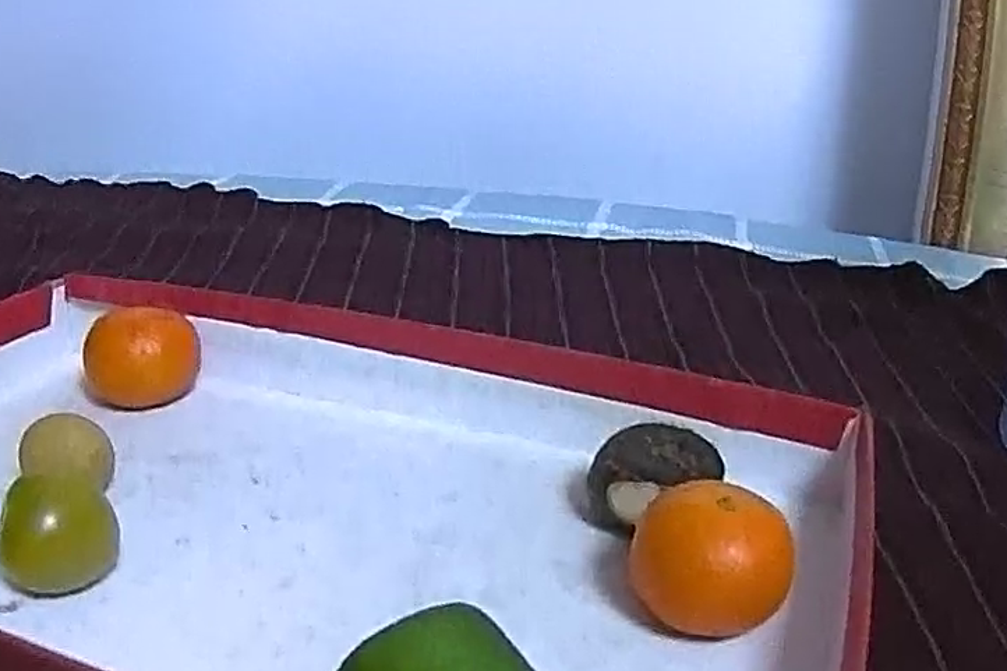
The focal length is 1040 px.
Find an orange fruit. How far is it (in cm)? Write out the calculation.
Position in the image: (713, 551)
Edge pixels: (628, 559), (794, 559)
Span in the image = 794 − 628 = 166 px
Real span ≈ 4.2 cm
Depth = focal length × real span / span in the image = 1040 × 4.2 / 166 = 26.3 cm
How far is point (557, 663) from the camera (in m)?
0.25
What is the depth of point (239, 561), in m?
0.29
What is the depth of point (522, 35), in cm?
85.5
